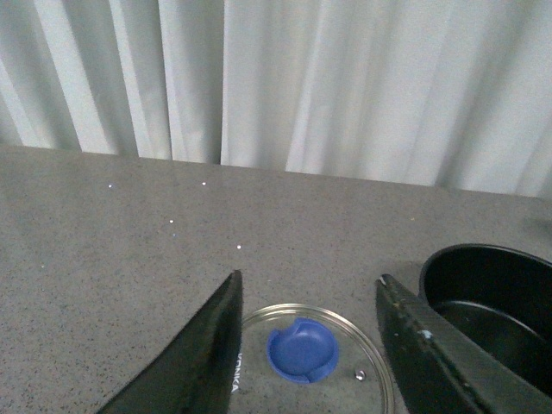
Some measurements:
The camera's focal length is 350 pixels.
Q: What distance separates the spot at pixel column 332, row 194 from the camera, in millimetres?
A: 605 mm from the camera.
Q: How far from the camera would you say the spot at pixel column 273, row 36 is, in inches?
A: 21.3 in from the camera.
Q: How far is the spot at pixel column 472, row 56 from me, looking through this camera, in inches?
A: That's 20.1 in.
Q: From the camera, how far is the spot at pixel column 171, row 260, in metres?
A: It's about 0.450 m away.
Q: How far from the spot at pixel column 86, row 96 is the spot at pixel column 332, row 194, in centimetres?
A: Straight line: 48.3 cm.
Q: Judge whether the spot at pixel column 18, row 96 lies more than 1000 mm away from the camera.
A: No.
